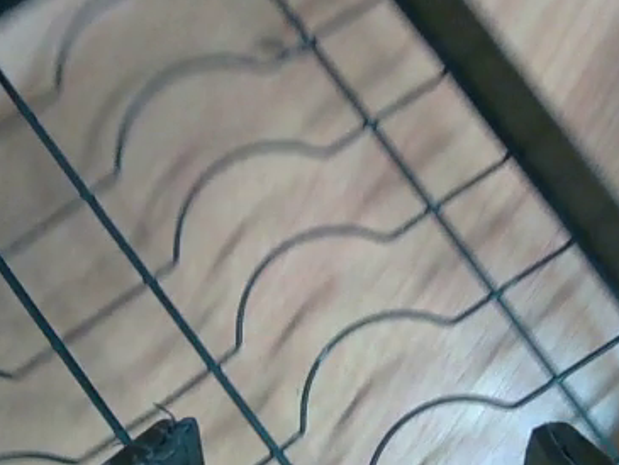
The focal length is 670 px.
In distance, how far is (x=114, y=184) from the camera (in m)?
0.249

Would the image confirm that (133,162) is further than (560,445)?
Yes

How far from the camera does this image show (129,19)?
9.85 inches

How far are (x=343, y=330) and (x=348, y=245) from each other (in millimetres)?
31

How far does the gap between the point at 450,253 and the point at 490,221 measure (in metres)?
0.019

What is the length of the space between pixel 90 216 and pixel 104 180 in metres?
0.014

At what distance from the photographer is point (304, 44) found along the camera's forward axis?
247mm

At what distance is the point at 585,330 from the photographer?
239mm

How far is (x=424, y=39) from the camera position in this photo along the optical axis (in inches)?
8.71

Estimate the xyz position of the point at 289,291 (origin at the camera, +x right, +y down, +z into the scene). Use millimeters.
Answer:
(-7, 21, 244)

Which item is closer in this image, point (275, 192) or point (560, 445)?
point (560, 445)

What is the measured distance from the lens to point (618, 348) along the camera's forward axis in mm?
238

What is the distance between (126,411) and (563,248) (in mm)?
170

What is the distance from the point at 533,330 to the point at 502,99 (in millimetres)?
91

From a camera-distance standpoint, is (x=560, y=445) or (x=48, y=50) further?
(x=48, y=50)

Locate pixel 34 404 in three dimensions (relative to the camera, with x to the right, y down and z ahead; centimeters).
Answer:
(-9.9, 6.2, 24.7)

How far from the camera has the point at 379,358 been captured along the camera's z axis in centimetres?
24.2

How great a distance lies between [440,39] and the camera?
211 millimetres

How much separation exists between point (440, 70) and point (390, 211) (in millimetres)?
56

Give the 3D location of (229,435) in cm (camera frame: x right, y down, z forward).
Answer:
(-2.8, 7.3, 24.4)

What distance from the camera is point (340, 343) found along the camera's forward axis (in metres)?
0.243
